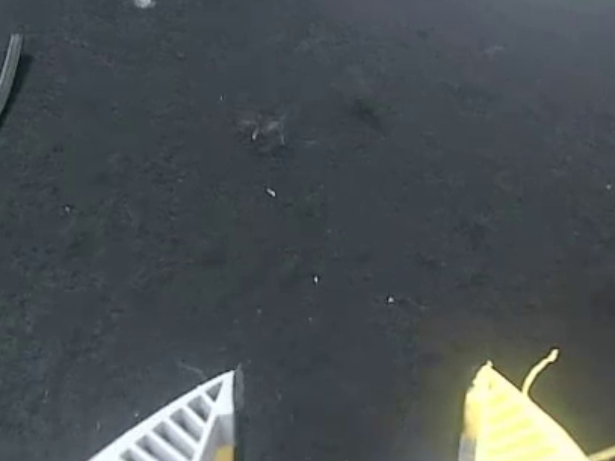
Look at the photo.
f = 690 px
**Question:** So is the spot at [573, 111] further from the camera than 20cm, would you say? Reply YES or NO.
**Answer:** YES

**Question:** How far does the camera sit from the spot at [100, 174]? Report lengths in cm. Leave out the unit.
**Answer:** 25.3

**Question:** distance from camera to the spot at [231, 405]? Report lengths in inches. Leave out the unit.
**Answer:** 4.3

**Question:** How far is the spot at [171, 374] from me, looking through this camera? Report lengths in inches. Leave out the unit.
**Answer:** 8.0

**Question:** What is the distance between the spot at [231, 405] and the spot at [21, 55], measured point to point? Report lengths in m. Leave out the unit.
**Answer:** 0.233

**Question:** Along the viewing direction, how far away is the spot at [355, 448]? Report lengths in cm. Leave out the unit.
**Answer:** 19.8

